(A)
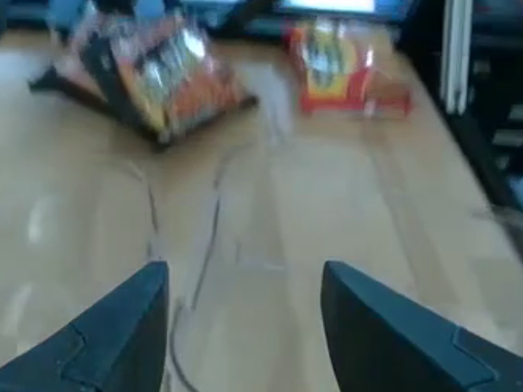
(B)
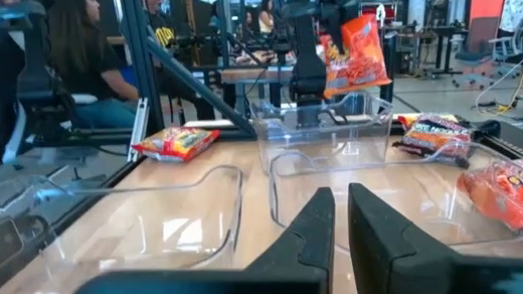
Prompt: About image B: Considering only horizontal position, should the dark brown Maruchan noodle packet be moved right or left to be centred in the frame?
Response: left

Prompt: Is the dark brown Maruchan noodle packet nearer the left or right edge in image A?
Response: left

